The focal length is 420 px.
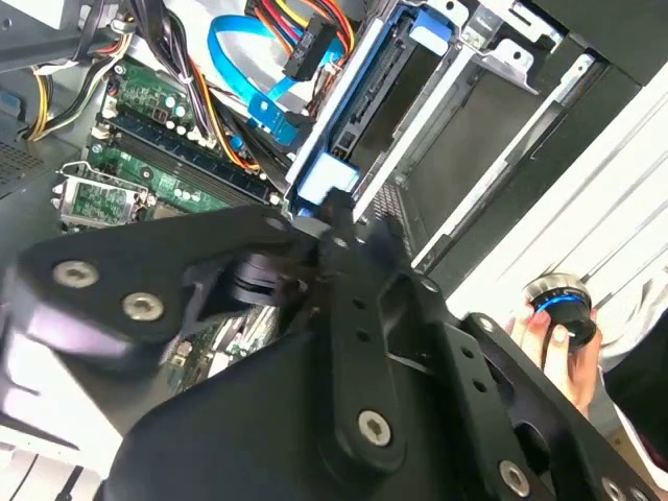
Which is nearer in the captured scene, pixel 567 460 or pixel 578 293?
pixel 567 460

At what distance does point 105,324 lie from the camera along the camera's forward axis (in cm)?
6.2

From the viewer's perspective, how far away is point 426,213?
0.964 feet

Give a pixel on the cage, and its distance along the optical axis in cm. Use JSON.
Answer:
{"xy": [374, 94], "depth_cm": 19.0}

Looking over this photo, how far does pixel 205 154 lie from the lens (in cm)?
33.2

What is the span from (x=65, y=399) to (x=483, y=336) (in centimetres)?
9.7

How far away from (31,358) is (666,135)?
453 millimetres

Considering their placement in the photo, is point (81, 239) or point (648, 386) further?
point (648, 386)

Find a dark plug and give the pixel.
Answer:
[305,44]

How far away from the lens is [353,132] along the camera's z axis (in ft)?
0.652

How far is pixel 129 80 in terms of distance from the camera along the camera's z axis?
32.0 centimetres

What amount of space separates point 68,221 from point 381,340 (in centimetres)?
40.0

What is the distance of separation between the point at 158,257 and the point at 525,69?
17.1 cm

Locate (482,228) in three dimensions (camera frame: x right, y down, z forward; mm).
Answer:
(73, -10, 201)

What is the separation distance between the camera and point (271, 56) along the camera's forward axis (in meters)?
0.324

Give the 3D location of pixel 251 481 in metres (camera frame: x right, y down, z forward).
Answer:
(-0.011, 0.031, 0.055)

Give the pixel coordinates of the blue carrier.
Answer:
(326, 181)

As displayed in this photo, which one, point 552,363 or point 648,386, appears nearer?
point 552,363

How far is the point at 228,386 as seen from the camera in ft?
0.218

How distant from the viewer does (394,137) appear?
0.201 metres
